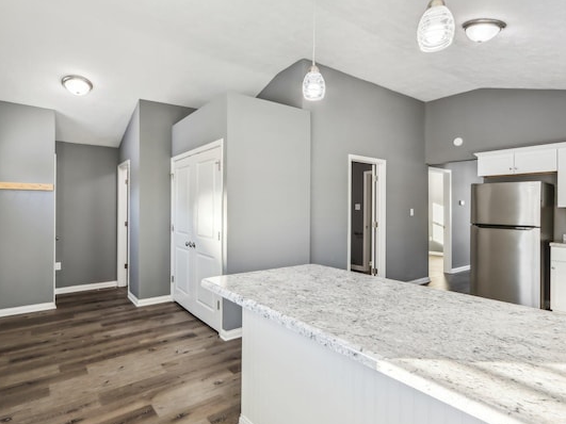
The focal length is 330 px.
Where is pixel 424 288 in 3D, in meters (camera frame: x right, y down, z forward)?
(0.75, 0.40, 1.80)

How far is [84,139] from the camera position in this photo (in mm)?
5021

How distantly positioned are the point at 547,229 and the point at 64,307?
239 inches

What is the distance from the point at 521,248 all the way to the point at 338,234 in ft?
6.98

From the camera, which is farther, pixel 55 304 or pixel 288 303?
pixel 55 304

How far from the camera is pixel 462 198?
684 centimetres

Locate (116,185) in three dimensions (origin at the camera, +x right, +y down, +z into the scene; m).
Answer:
(-2.73, -0.43, 5.43)

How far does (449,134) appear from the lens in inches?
201

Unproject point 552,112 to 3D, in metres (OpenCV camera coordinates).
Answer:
(3.32, -1.23, 4.14)

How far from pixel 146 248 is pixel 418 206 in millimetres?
4080

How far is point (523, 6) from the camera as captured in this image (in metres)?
2.21

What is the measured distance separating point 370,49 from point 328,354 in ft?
10.8

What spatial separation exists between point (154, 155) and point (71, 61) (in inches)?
53.5

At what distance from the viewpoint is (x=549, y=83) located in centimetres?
385

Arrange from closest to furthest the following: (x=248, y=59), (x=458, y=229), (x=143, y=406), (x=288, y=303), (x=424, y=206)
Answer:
(x=288, y=303)
(x=143, y=406)
(x=248, y=59)
(x=424, y=206)
(x=458, y=229)

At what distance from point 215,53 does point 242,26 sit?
2.01ft

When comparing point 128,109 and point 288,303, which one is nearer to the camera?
point 288,303

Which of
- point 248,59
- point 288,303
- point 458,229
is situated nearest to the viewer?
point 288,303

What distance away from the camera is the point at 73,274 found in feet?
16.7

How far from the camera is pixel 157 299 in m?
4.45

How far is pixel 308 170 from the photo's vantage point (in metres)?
3.81

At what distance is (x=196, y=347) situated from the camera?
3.12 metres

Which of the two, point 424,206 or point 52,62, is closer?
point 52,62
